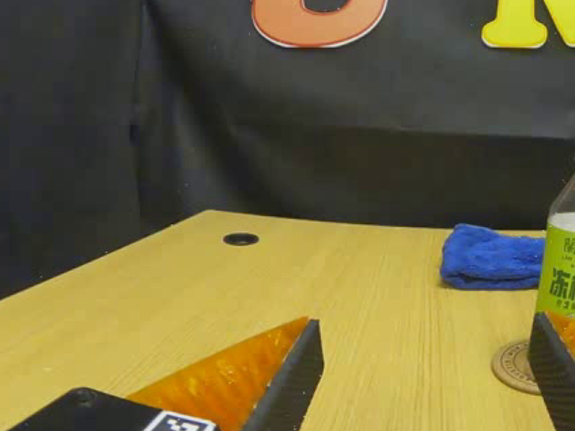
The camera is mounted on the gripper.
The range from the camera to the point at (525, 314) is 35.0 cm.
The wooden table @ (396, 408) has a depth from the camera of 25.8 cm.
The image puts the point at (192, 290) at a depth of 45.4 cm.
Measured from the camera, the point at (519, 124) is 55.2 cm away.
